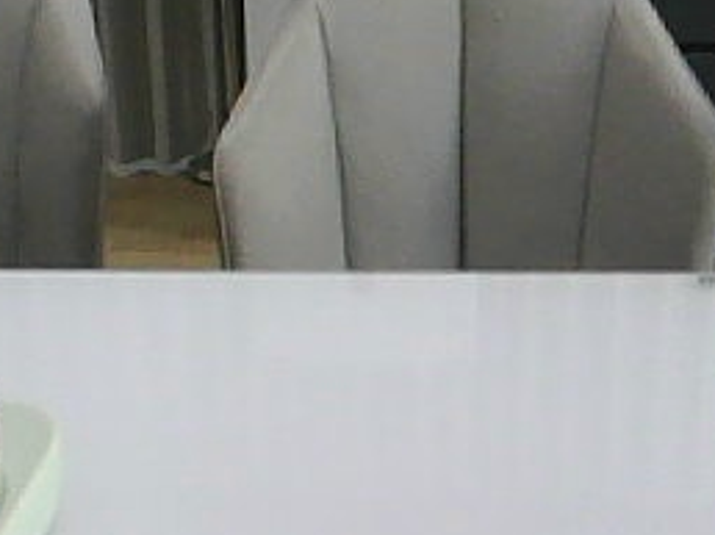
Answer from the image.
Measured from the camera, the surface at [530, 480] is 0.6 m away.
The surface at [253, 206] has a depth from the camera of 1.3 m.
The surface at [54, 200] sits 1.5 m from the camera.
In camera coordinates, the surface at [347, 131] has a depth of 1.3 m.
The photo places the surface at [225, 189] at a depth of 1.3 m.
The range from the camera to the surface at [15, 115] is 1.6 m.
